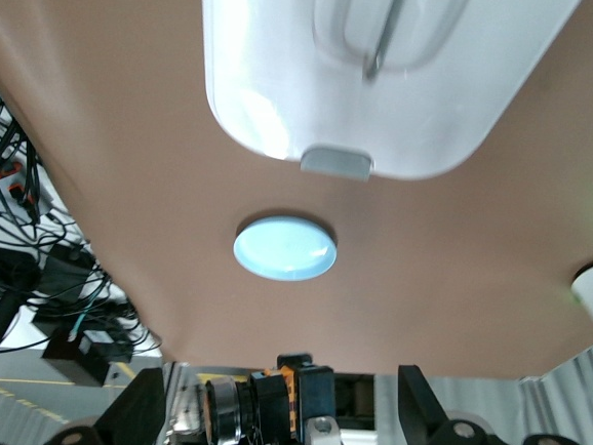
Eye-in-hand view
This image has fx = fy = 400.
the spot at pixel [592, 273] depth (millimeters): 699
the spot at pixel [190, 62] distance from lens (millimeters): 452
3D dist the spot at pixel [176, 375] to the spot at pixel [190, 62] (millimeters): 1113
